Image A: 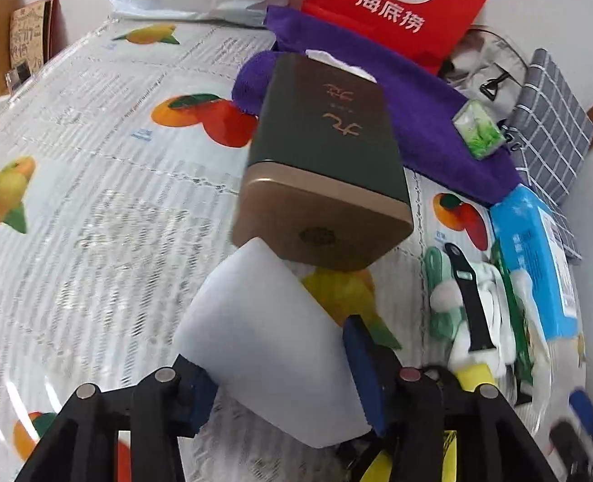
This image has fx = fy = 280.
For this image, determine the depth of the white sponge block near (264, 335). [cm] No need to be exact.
Approx. 8 centimeters
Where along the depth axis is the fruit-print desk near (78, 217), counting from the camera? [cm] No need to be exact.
Approx. 13 centimeters
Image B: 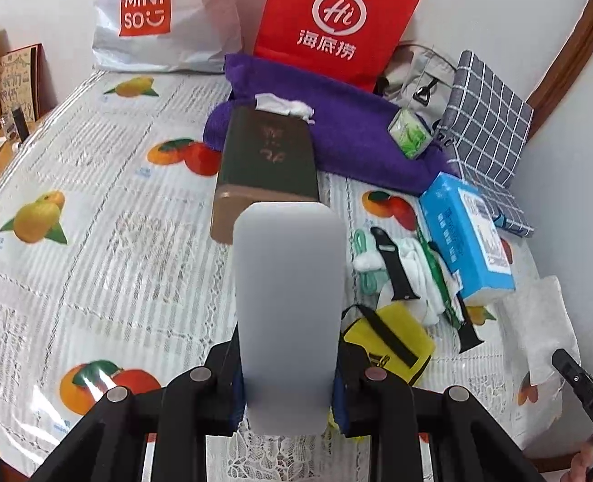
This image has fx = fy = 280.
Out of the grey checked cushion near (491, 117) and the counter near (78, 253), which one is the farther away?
The grey checked cushion
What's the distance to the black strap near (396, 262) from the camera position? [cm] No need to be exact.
Approx. 26 centimeters
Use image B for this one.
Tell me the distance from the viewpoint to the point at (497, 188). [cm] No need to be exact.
Approx. 48 centimeters
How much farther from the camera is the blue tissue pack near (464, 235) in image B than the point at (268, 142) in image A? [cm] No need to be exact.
16 centimeters
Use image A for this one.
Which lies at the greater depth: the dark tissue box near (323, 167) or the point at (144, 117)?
The point at (144, 117)
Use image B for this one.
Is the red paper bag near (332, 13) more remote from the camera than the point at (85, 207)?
Yes
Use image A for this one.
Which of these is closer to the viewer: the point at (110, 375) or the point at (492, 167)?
The point at (110, 375)
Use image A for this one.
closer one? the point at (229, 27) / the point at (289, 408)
The point at (289, 408)
